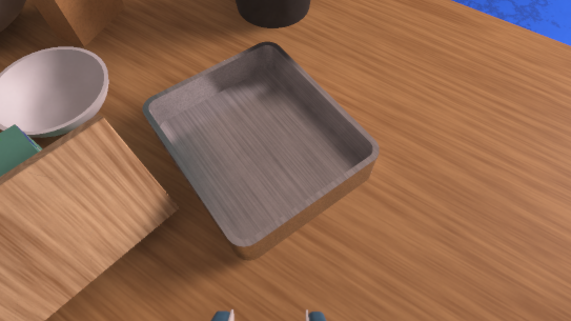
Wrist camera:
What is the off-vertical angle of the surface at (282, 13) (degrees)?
5 degrees.

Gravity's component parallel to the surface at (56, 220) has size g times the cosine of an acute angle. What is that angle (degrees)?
34 degrees.

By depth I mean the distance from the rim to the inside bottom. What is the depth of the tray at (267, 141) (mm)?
26 millimetres.

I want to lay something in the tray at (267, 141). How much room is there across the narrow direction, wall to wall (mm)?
111 millimetres.

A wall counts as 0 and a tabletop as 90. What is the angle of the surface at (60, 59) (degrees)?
28 degrees.

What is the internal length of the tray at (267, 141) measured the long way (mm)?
130 millimetres.

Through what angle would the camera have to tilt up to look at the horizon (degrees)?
60 degrees.

